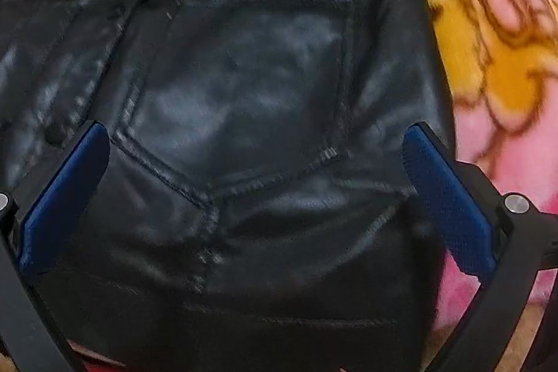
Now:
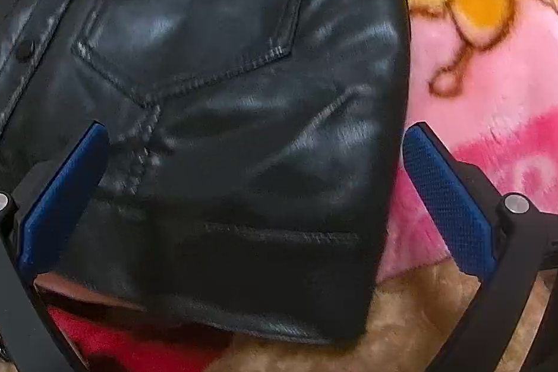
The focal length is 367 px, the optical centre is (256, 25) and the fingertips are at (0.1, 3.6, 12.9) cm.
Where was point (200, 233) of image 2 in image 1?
[271, 326]
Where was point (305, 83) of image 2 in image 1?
[362, 186]
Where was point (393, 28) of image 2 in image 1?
[441, 127]
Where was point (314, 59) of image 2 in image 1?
[369, 161]
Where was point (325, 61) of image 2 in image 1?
[381, 163]
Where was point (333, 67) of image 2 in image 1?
[389, 169]
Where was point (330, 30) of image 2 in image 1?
[383, 131]
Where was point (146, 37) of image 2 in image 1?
[191, 130]
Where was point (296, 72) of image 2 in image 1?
[353, 174]
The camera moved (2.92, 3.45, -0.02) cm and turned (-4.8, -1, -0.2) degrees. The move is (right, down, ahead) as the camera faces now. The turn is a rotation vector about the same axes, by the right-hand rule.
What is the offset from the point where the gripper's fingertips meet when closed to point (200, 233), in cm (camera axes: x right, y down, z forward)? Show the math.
Same point in image 1: (271, 326)
Lens distortion: too large to triangulate
Depth by eye ≈ 12.3 cm
Right of the camera ≈ -2.1 cm
Down from the camera ≈ 8.0 cm
Offset = (right, down, depth) - fingertips = (-2.1, 8.0, 12.3) - (0.1, 3.6, 12.9) = (-2.2, 4.4, -0.6) cm
Between the fingers? no
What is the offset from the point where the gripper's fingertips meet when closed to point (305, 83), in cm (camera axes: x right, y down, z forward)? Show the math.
Same point in image 1: (362, 186)
Lens distortion: too large to triangulate
Depth by eye ≈ 15.1 cm
Right of the camera = (x - centre x) * depth / focal length = (305 - 256) * 15.1 / 367 = 2.0 cm
Down from the camera = (y - centre y) * depth / focal length = (83 - 25) * 15.1 / 367 = 2.4 cm
Offset = (right, down, depth) - fingertips = (2.0, 2.4, 15.1) - (0.1, 3.6, 12.9) = (1.9, -1.2, 2.2) cm
Between the fingers? no
